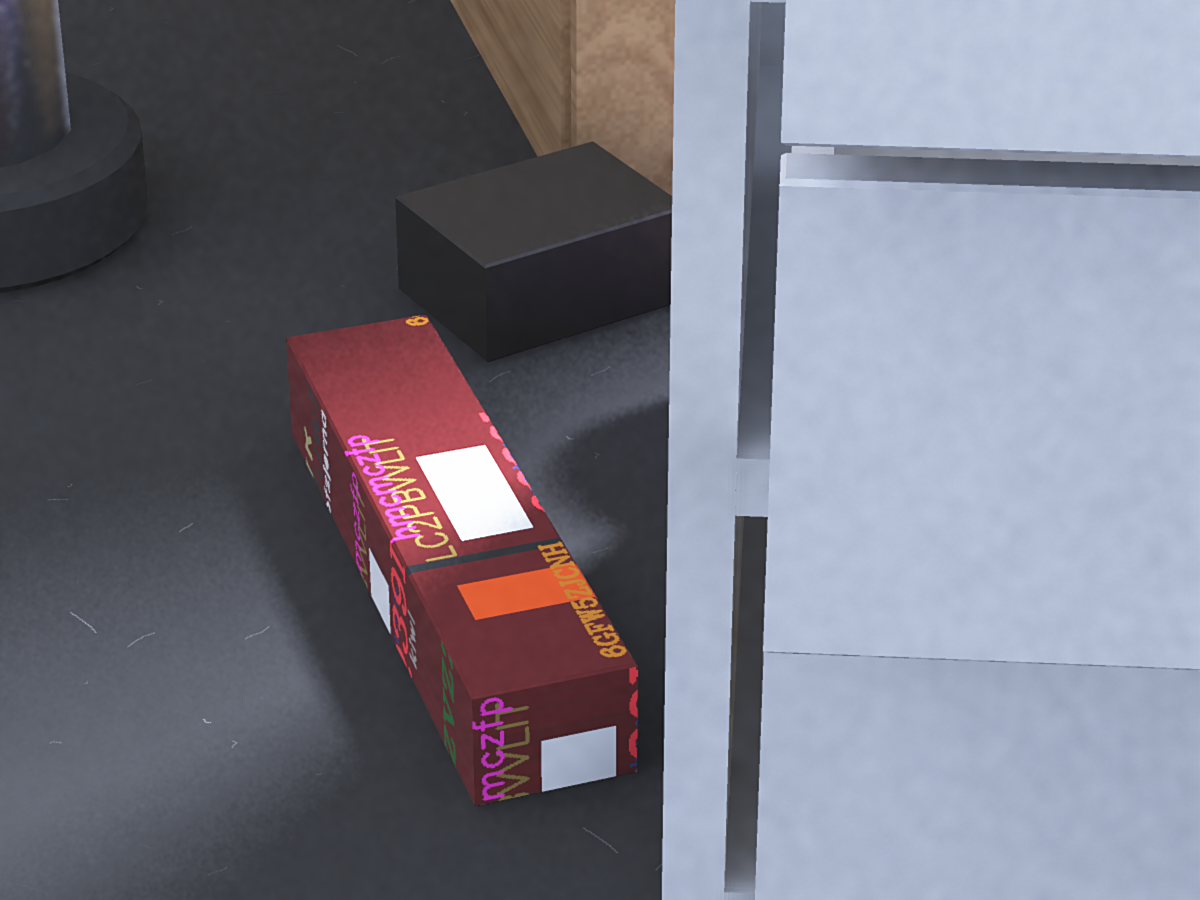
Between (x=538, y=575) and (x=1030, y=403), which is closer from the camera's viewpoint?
(x=1030, y=403)

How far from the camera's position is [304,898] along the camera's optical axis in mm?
733

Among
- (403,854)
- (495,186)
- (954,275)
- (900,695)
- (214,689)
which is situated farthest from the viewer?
(495,186)

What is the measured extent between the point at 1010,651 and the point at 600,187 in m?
0.42

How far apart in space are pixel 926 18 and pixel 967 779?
0.770ft

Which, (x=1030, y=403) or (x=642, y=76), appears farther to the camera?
(x=642, y=76)

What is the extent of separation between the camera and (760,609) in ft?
2.66

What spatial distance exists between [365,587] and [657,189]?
0.644 ft

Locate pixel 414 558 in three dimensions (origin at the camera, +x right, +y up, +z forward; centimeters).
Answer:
(-4.8, -2.8, 79.5)

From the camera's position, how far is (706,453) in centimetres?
64.9

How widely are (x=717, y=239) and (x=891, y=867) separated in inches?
6.25

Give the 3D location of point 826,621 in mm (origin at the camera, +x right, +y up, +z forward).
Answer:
(43, -33, 581)

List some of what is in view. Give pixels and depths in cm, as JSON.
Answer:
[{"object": "box", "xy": [536, 249], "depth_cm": 94.0}]

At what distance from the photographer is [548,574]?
789 millimetres

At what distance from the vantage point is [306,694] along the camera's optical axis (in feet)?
2.63

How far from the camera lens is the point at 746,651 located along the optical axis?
0.79m

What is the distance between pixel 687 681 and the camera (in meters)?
0.68

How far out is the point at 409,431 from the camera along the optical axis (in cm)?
84.9
